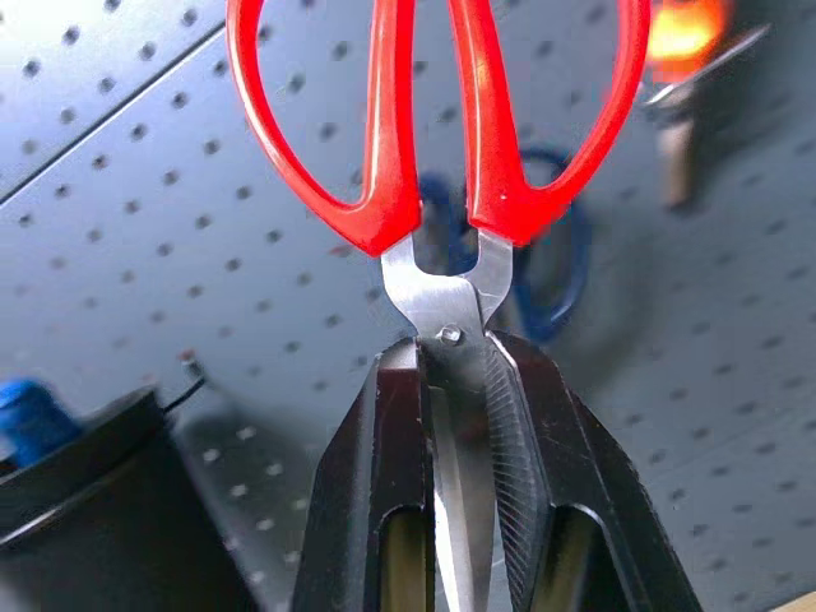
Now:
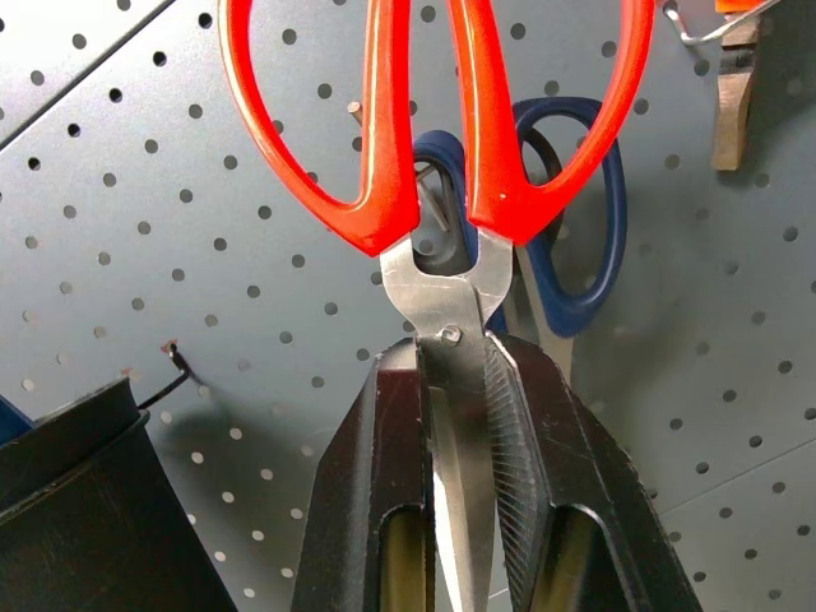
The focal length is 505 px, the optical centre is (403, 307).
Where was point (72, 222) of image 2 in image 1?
[96, 245]
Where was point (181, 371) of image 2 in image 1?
[198, 378]
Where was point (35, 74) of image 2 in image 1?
[65, 113]
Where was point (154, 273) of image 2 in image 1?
[173, 290]
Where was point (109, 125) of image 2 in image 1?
[132, 159]
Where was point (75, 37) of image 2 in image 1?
[103, 81]
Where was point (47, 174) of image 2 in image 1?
[74, 201]
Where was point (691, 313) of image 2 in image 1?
[645, 323]
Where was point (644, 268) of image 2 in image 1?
[604, 285]
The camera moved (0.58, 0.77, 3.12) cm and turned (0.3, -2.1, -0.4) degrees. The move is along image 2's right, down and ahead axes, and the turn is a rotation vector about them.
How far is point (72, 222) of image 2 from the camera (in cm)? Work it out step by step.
In image 1: (96, 245)
Lens distortion: small
Corrected for the turn = (96, 245) rotated by (-0.3, 2.1, 0.4) degrees = (121, 247)
Disparity in x = 121 - 72 = 49 px
Pixels from centre = 121 - 403 = -282 px
Depth = (focal length · move right - pixels from centre · move ahead) / disparity = (505 · 0.58 - (-282) · 3.12) / 49 = (292.9 - (-879.84)) / 49 = 1172.74 / 49 = 23.9 cm
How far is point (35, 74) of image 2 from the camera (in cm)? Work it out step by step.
In image 1: (65, 113)
Lens distortion: small
Corrected for the turn = (65, 113) rotated by (-0.3, 2.1, 0.4) degrees = (93, 118)
Disparity in x = 93 - 35 = 58 px
Pixels from centre = 93 - 403 = -310 px
Depth = (focal length · move right - pixels from centre · move ahead) / disparity = (505 · 0.58 - (-310) · 3.12) / 58 = (292.9 - (-967.2)) / 58 = 1260.1 / 58 = 21.7 cm
